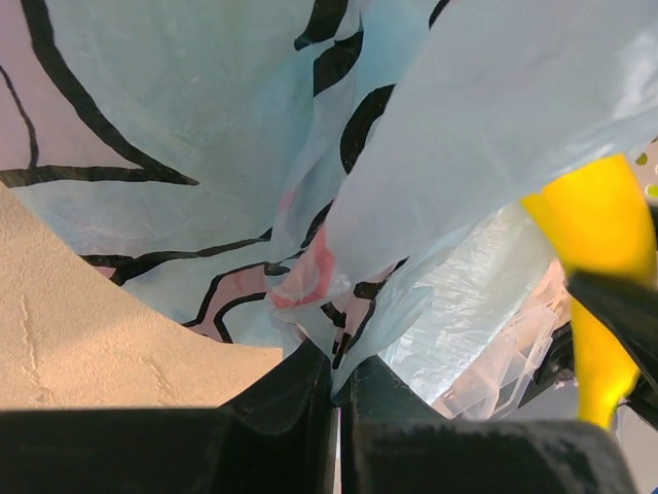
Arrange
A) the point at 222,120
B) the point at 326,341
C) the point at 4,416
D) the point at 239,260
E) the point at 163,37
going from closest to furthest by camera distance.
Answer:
the point at 4,416
the point at 326,341
the point at 163,37
the point at 222,120
the point at 239,260

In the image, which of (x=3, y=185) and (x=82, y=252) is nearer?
(x=3, y=185)

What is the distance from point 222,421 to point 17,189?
142 millimetres

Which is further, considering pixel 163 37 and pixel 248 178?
pixel 248 178

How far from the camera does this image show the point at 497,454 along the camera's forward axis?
1.18 inches

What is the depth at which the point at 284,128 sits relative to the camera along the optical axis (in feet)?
0.523

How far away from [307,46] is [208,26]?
3.2 centimetres

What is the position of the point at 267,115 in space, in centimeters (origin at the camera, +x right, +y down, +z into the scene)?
(-2.1, -4.6, 15.7)

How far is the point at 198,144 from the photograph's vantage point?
0.516 feet

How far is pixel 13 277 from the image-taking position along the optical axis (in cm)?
15.7

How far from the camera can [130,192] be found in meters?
0.157

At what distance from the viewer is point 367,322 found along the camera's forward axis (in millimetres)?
117

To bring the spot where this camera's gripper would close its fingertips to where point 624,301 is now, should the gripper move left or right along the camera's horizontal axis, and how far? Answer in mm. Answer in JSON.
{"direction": "right", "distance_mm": 101}

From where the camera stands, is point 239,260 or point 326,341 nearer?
point 326,341

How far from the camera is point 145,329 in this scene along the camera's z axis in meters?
0.196

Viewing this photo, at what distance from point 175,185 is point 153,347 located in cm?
8.2

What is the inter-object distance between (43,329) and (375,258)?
13.5 cm

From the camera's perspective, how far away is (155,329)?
19.9 centimetres

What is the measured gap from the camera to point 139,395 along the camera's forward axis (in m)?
0.216

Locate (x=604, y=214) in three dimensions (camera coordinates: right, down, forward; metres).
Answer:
(0.093, -0.011, 0.141)

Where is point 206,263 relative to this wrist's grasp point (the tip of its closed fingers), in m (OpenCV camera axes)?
(-0.052, -0.019, 0.028)

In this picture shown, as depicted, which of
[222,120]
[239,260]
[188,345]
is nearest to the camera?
[222,120]

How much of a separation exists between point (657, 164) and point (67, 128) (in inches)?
11.51

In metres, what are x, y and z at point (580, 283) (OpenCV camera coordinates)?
(0.097, 0.014, 0.161)

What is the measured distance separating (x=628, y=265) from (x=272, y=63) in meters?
0.143

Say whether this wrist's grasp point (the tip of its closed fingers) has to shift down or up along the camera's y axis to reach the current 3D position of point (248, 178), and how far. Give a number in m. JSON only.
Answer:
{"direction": "up", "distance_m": 0.051}

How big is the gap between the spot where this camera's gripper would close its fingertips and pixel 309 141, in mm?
65
